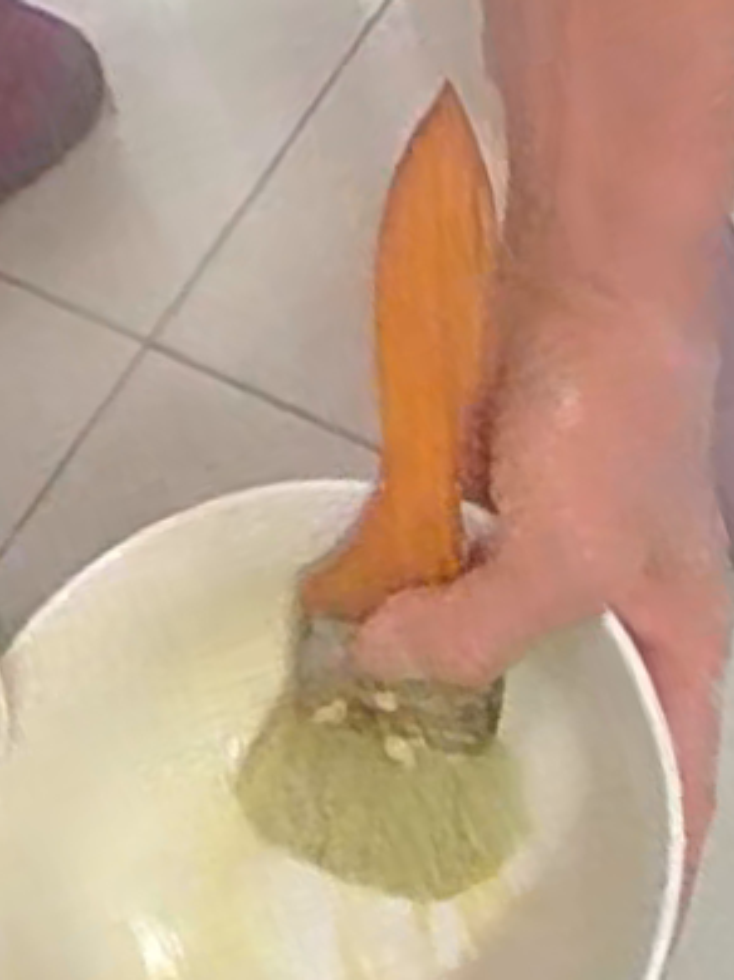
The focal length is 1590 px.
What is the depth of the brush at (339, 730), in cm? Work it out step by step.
Opposite edges: (445, 84), (487, 880)
Physical size across the line of sight ≈ 16.6 cm
Size in pixels = √((487 - 445)² + (880 - 84)²) = 797 px
Distance from the camera = focal length · physical size / size in pixels = 1590 · 16.6 / 797 = 33.1 cm
